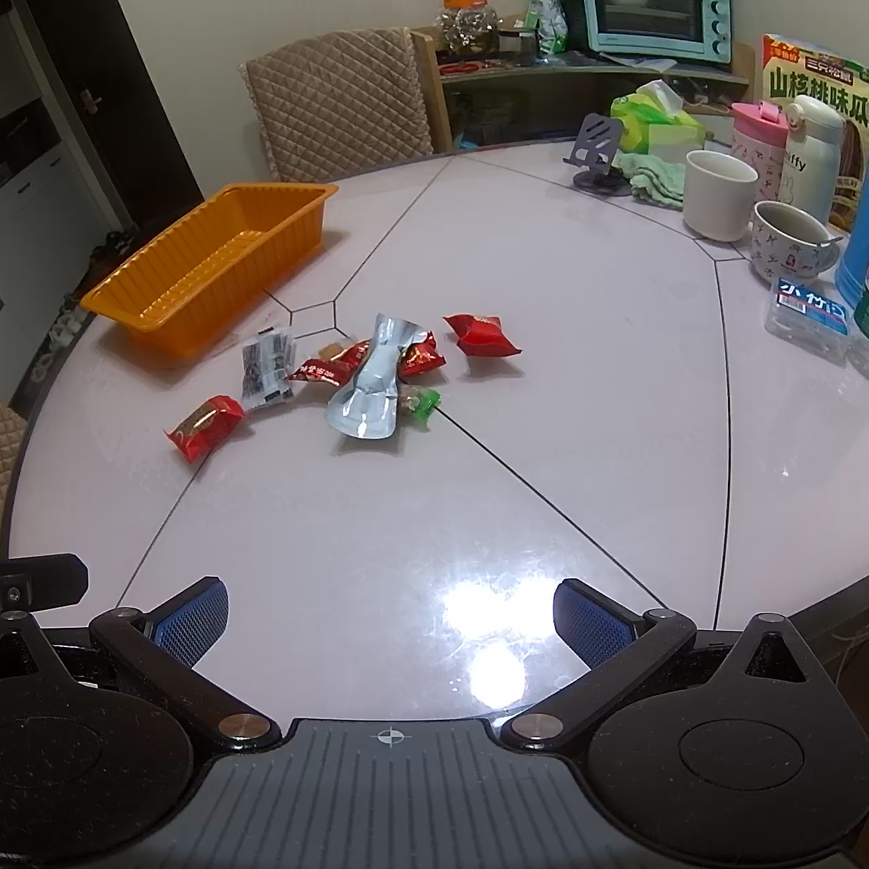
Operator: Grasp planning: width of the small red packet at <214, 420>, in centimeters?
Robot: ~3.3 cm
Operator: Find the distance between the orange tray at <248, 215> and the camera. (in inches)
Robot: ~23.8 in
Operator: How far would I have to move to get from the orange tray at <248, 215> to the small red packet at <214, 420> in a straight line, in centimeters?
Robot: ~38.6 cm
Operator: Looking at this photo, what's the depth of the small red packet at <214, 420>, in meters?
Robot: ~0.373 m
